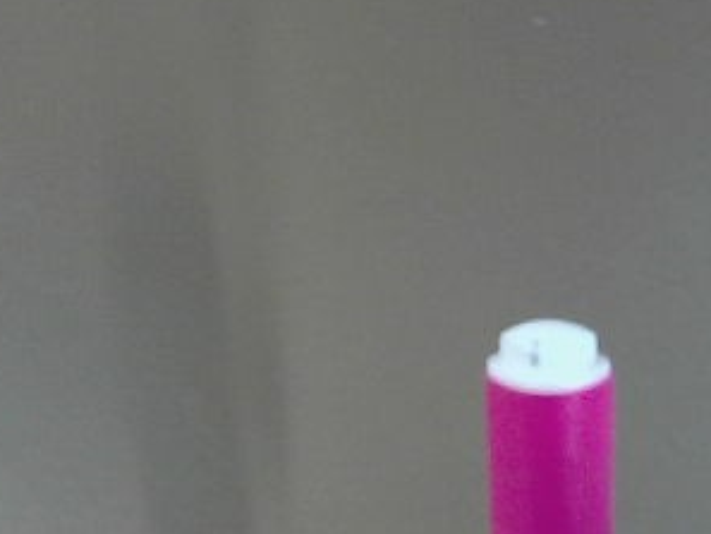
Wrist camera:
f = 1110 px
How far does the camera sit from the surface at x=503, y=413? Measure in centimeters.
About 13 centimeters.
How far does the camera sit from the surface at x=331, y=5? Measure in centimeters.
About 22 centimeters.
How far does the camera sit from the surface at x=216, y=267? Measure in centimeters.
About 23 centimeters.
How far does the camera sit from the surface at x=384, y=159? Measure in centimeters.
About 23 centimeters.
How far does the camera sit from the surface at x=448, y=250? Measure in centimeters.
About 23 centimeters.
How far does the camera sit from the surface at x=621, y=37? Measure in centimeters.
About 22 centimeters.
